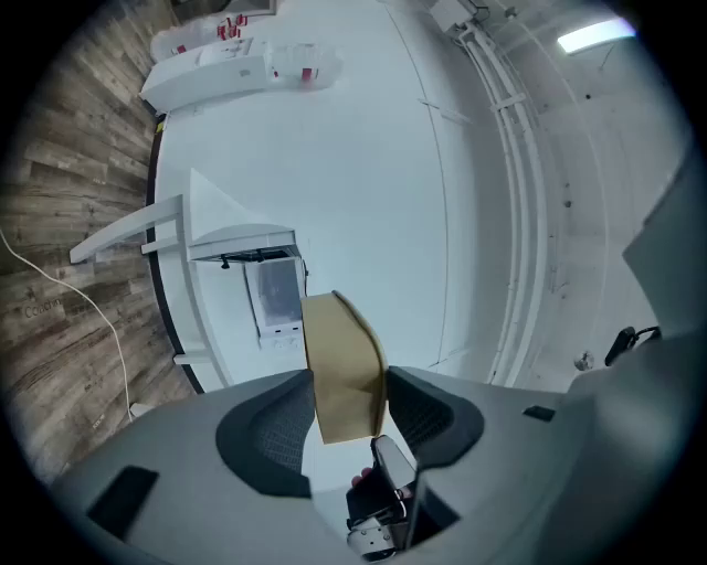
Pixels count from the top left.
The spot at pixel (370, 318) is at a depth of 48.1in.
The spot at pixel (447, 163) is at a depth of 48.0in.
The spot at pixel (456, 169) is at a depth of 49.6in.
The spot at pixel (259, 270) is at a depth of 26.8in.
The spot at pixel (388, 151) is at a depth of 41.0in.
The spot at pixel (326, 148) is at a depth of 36.0in.
